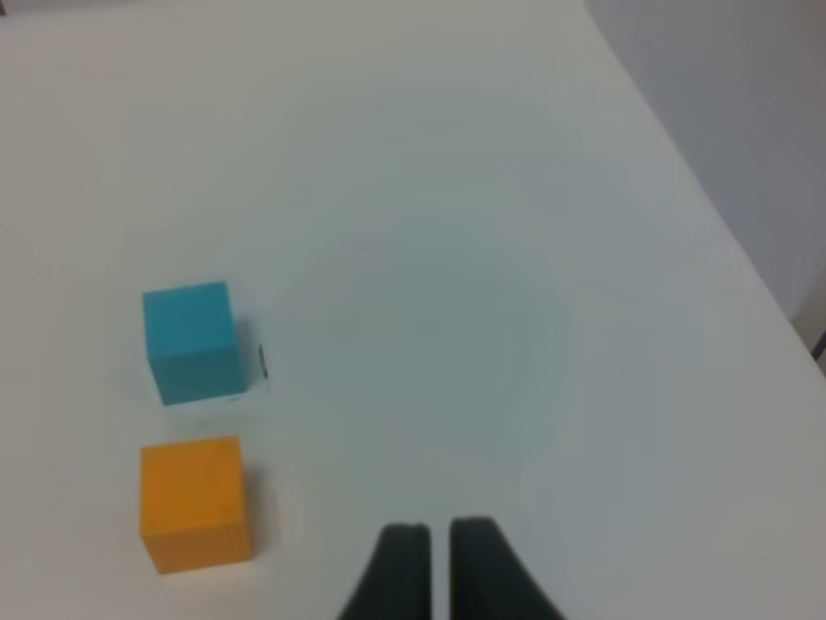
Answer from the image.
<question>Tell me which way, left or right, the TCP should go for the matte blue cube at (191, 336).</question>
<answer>It's left for the matte blue cube at (191, 336).</answer>
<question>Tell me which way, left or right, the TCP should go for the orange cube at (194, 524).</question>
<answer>It's left for the orange cube at (194, 524).</answer>
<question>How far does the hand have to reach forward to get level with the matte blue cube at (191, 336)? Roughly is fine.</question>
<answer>11in more.</answer>
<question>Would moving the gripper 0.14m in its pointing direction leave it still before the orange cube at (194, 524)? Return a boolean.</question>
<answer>true</answer>
